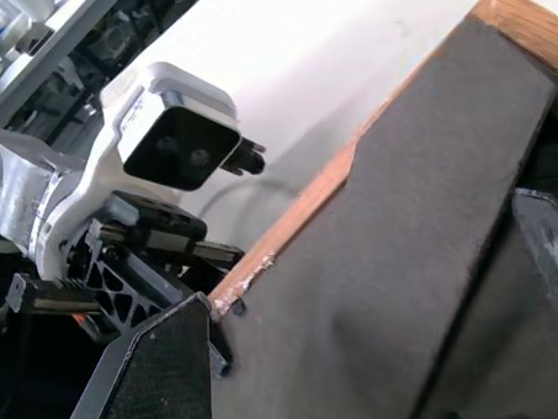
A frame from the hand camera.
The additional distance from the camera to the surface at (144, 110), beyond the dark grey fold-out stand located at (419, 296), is 2.9 in.
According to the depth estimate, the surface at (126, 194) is 8.7 in from the camera.
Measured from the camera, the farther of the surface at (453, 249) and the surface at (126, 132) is the surface at (126, 132).
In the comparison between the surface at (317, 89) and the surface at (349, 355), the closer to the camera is the surface at (349, 355).
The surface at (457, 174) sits 4.7 in from the camera.
